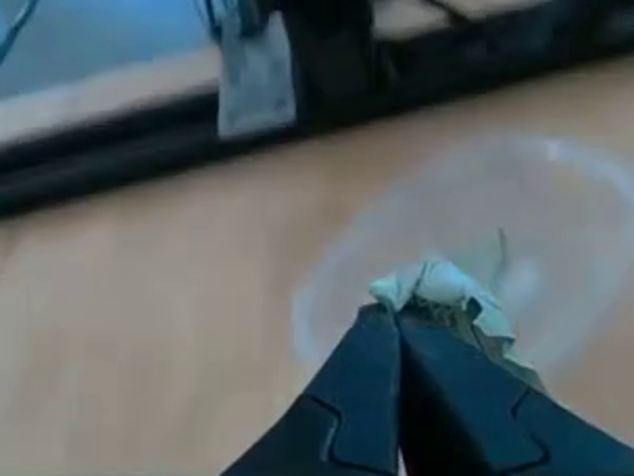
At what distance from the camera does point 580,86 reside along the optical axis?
38.7cm

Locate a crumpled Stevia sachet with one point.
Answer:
(455, 297)

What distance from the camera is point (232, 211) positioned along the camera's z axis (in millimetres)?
385

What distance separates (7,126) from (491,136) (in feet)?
1.220

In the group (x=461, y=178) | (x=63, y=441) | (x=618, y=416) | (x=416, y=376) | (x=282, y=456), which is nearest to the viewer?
(x=282, y=456)

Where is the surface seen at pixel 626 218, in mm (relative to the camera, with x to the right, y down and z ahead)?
(136, -9, 294)

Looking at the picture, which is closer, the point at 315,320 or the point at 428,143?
the point at 315,320

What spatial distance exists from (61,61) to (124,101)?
2.337 meters

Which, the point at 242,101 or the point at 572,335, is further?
the point at 242,101

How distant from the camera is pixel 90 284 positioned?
0.371 m

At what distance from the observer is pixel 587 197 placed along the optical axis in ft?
0.981

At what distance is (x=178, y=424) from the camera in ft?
0.947

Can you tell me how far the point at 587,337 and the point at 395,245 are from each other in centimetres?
9.1

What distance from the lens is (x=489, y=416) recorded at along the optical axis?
0.070m

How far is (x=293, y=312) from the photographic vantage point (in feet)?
1.044

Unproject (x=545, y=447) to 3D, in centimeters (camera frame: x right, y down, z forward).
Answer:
(2.1, 1.9, 6.3)

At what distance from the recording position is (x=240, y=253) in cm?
35.8

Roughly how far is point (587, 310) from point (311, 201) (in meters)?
0.158
